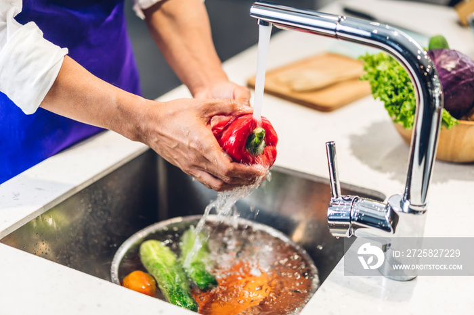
Q1. Tell me the distance between the faucet handle lever @ <333, 169> and the orange vegetable @ <140, 282>. Use a full sentence.
A1. A straight line from the faucet handle lever @ <333, 169> to the orange vegetable @ <140, 282> would be 34.0cm long.

Q2. Tell me the distance between the red bell pepper @ <247, 139> and the cucumber @ <167, 274>. Use a full sentence.
A2. A straight line from the red bell pepper @ <247, 139> to the cucumber @ <167, 274> would be 24.3cm long.

Q3. The red bell pepper — how wide is it in reality? Tell me briefly.
A3. Measured across, the red bell pepper comes to 9.1cm.

